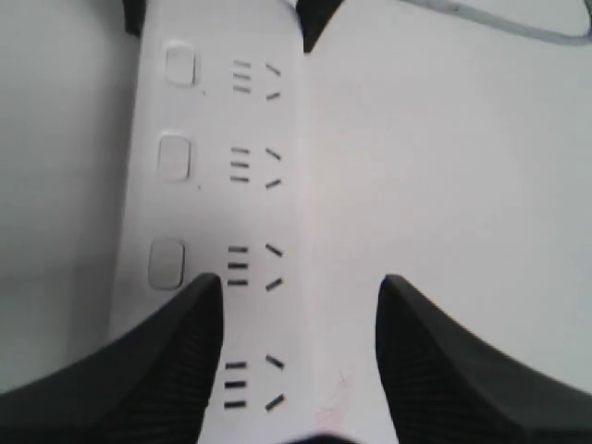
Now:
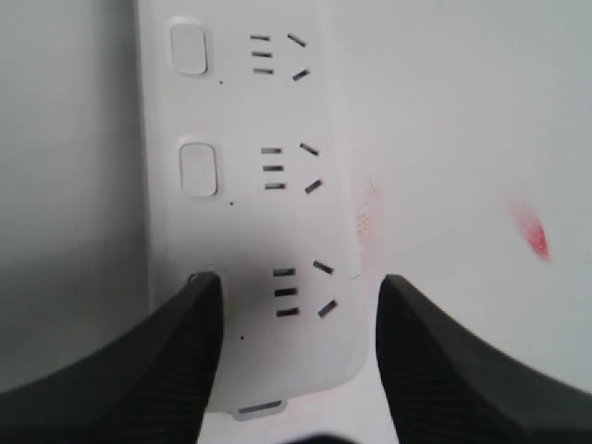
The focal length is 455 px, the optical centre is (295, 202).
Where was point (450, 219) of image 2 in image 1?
hidden
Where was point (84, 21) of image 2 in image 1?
[73, 213]
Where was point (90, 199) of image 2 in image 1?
hidden
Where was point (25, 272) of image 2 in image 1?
out of view
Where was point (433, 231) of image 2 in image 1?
hidden
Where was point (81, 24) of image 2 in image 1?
[70, 216]
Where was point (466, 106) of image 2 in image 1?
[443, 287]
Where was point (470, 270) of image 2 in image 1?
out of view
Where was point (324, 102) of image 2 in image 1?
[296, 312]
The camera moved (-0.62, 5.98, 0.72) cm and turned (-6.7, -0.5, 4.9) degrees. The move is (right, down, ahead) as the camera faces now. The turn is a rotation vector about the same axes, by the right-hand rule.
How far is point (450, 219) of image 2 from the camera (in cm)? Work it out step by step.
In image 1: hidden, so can't triangulate
Estimated depth ≈ 22.3 cm
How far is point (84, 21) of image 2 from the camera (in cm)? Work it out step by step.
In image 1: (73, 213)
Lens distortion: small
Without the rotation = (73, 213) rotated by (6.7, 0.5, -4.9) degrees = (77, 179)
Parallax in y = 179 − 21 = 158 px
Pixels from centre = 179 − 202 = -23 px
Depth = (focal length × move down − pixels from centre × move ahead) ÷ parallax = (455 × 5.98 − (-23) × 0.72) ÷ 158 = (2720.9 − (-16.56)) ÷ 158 = 2737.46 ÷ 158 = 17.3 cm
